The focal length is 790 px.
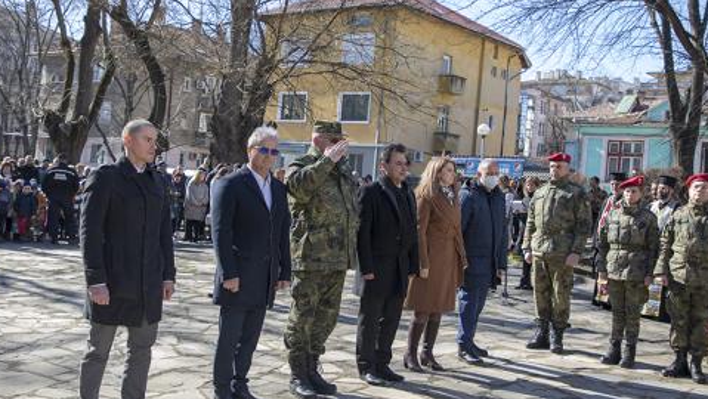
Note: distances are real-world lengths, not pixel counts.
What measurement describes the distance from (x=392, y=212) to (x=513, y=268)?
10437 mm

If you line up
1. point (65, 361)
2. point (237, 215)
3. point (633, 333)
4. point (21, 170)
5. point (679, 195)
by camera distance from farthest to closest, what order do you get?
1. point (21, 170)
2. point (679, 195)
3. point (633, 333)
4. point (65, 361)
5. point (237, 215)

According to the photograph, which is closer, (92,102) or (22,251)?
(22,251)

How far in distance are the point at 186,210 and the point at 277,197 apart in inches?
528

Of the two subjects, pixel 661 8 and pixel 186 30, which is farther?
pixel 186 30

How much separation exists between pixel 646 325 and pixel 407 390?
5584mm

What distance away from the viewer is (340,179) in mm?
5867

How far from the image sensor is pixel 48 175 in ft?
53.2

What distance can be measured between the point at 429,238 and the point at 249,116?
1034cm

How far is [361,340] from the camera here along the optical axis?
6422 mm

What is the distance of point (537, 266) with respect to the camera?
8.24m

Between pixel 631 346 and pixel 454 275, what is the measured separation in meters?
2.10

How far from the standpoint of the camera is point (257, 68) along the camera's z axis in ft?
51.6

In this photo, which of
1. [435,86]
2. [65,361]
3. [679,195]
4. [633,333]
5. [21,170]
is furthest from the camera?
[435,86]

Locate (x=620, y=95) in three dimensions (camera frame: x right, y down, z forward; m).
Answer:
(23.27, -9.12, 70.08)

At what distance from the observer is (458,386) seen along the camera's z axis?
21.4 feet

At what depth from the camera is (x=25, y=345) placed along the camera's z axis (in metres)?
6.94

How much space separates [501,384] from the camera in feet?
22.0

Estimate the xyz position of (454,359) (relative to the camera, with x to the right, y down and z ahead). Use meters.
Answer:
(0.95, 1.52, 7.54)

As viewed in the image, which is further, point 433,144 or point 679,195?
point 433,144

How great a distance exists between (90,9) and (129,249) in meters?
16.1

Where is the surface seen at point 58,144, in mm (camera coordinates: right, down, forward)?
(-7486, -1404, 19869)

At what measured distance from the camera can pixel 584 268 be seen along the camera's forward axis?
1551 cm
